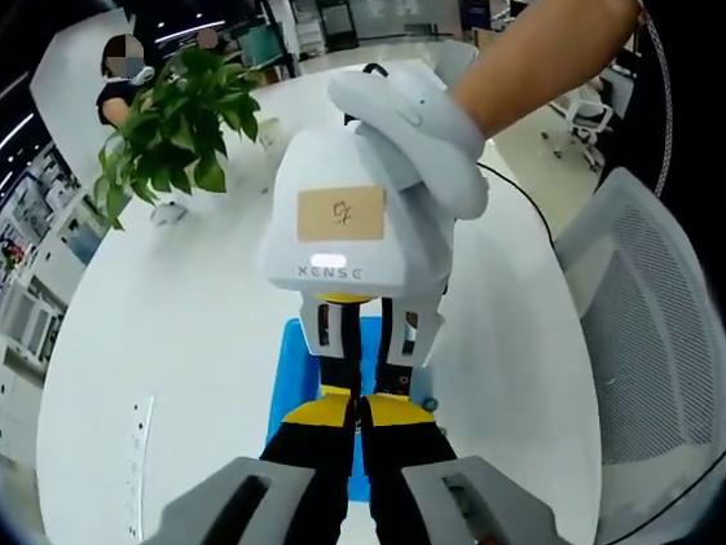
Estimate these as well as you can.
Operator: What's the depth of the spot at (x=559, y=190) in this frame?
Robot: 139.6 centimetres.
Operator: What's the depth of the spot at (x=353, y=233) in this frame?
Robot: 7.5 centimetres.
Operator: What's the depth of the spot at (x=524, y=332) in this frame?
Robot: 26.6 centimetres.
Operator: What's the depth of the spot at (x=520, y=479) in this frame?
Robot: 17.4 centimetres.
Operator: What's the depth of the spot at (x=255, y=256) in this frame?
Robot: 40.5 centimetres.
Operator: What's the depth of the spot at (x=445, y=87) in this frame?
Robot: 77.3 centimetres.
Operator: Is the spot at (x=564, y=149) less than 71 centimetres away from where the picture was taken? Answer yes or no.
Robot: No.
